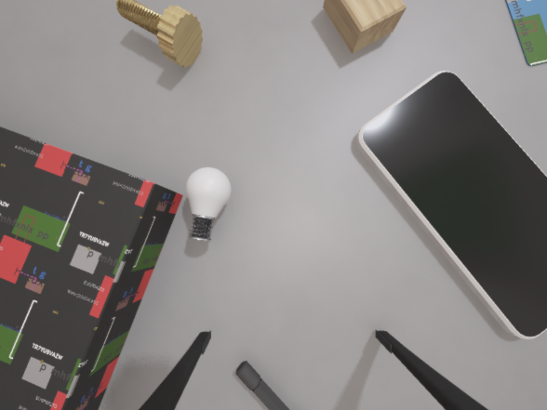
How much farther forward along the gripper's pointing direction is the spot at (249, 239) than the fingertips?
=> 8 mm
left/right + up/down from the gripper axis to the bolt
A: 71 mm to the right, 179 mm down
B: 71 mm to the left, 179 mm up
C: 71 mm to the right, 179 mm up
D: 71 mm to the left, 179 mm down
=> B: 71 mm to the left, 179 mm up
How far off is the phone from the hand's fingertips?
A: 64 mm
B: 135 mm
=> B: 135 mm
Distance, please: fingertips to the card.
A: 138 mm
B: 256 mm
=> B: 256 mm
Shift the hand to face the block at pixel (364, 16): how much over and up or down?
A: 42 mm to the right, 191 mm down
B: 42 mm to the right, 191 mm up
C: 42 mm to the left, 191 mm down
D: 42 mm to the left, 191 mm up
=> B: 42 mm to the right, 191 mm up
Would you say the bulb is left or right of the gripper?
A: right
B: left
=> B: left
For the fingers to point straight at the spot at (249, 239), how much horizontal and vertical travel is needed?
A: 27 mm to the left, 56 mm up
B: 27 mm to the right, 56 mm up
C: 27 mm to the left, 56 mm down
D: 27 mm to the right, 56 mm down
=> A: 27 mm to the left, 56 mm up
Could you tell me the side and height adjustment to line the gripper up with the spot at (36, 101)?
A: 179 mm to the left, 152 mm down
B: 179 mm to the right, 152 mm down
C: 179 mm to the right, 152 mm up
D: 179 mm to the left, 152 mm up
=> D: 179 mm to the left, 152 mm up
